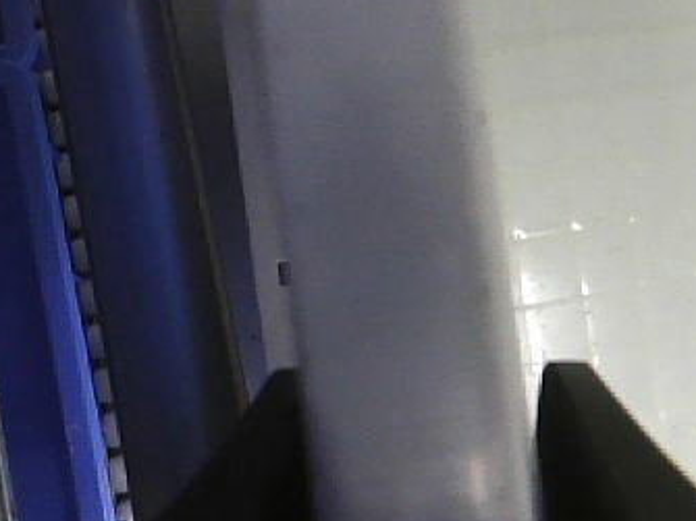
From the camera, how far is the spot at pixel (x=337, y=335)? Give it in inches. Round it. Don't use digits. three inches
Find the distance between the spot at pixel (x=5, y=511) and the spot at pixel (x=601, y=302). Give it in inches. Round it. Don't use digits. seven inches
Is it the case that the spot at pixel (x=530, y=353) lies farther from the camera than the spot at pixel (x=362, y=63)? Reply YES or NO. YES
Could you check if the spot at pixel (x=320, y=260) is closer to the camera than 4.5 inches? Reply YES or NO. YES
